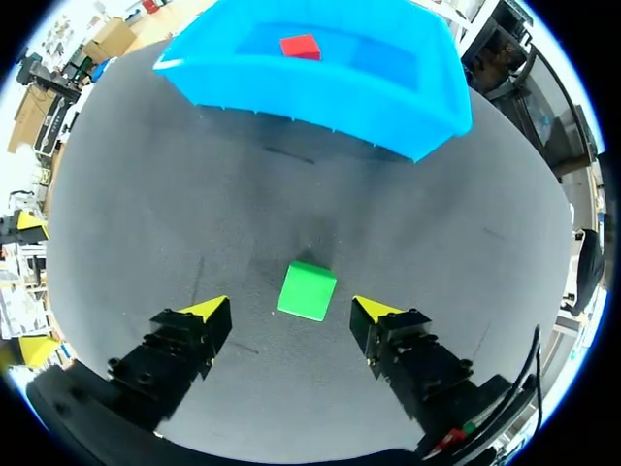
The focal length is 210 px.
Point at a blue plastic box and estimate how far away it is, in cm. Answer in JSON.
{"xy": [386, 86], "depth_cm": 7.7}
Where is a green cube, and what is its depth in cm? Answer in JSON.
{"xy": [309, 285], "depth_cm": 11.5}
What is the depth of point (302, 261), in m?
0.14
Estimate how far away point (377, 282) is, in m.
0.14
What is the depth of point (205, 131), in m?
0.16
